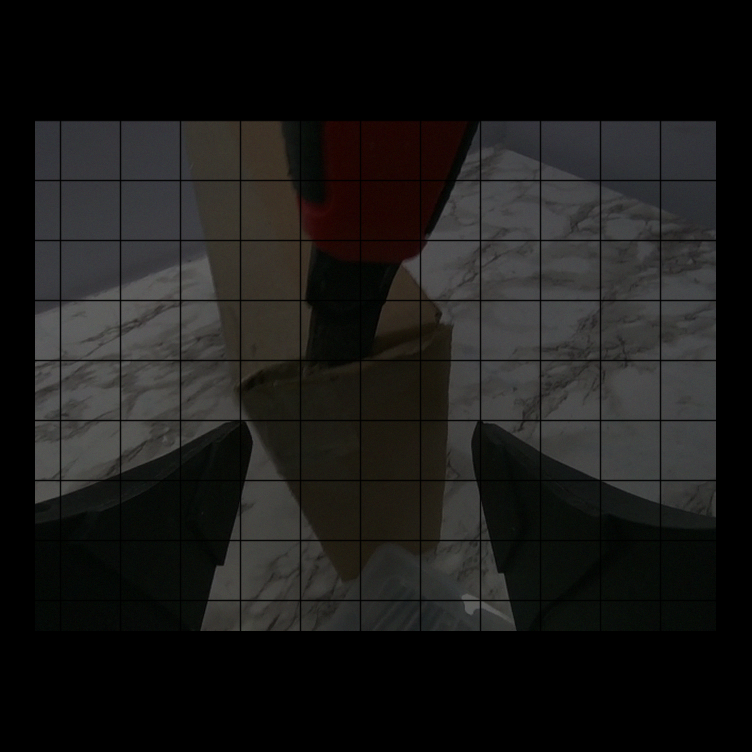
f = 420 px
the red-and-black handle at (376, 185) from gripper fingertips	9.4 cm
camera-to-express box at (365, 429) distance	13.5 cm
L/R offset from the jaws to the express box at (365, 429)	right 0.2 cm
